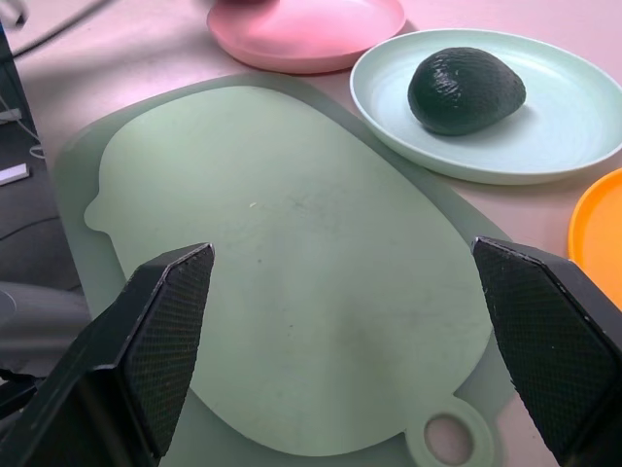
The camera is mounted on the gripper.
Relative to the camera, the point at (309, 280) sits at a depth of 20.2 centimetres.
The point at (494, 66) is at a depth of 24.3 centimetres.
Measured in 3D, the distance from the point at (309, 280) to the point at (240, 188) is 8.4 centimetres.
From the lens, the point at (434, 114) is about 25.4 centimetres away.
